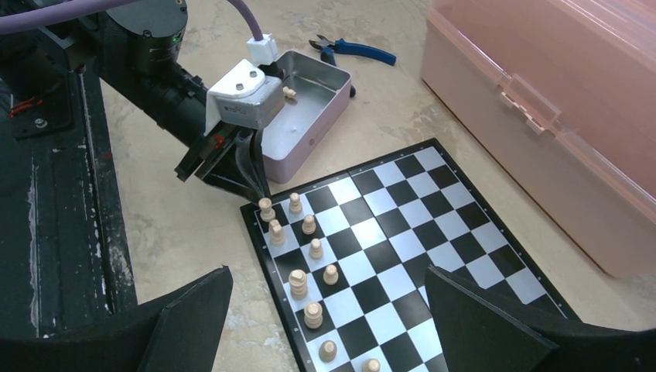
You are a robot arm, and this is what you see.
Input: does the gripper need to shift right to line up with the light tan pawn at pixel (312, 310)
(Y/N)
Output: N
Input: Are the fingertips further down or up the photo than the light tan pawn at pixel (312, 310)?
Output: Up
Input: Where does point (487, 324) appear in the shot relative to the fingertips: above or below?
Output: Below
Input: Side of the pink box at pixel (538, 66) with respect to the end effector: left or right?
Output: Right
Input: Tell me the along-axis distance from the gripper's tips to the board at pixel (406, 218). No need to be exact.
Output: 19 cm
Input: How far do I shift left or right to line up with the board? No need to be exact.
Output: 9 cm right
